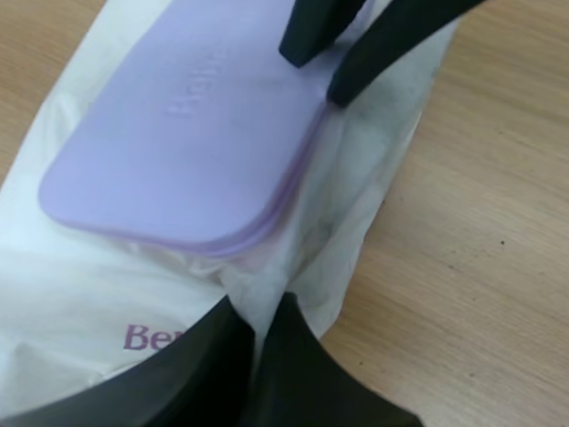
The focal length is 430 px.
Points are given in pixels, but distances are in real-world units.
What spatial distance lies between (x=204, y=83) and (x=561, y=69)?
0.651ft

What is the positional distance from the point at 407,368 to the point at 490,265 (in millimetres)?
57

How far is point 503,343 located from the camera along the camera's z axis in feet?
0.53

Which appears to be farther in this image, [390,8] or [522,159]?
[522,159]

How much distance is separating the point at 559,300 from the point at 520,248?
0.03 metres

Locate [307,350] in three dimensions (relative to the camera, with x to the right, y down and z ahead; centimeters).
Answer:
(0.5, 2.9, 9.0)

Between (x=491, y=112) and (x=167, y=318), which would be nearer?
(x=167, y=318)

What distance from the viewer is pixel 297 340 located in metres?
0.10

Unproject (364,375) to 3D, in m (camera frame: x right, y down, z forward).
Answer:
(0.031, 0.062, 0.160)

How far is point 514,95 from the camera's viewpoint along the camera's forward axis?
0.699ft

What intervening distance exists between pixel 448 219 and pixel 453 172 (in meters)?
0.03

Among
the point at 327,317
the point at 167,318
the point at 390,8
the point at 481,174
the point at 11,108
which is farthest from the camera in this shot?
the point at 11,108

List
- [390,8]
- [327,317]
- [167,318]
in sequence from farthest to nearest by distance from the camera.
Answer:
1. [327,317]
2. [167,318]
3. [390,8]

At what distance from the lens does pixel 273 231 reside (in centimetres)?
10.8

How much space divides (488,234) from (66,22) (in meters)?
0.25

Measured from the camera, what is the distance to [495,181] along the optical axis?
19.3 centimetres

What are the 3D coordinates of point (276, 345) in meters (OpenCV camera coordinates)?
(-0.002, 0.029, 0.094)

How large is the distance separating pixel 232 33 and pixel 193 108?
0.03m

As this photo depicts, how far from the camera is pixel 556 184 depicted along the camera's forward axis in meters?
0.19

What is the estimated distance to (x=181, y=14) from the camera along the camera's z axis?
0.483 feet

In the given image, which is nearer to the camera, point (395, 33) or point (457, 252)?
point (395, 33)

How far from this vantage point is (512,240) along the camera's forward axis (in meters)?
0.18

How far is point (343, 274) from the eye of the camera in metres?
0.17
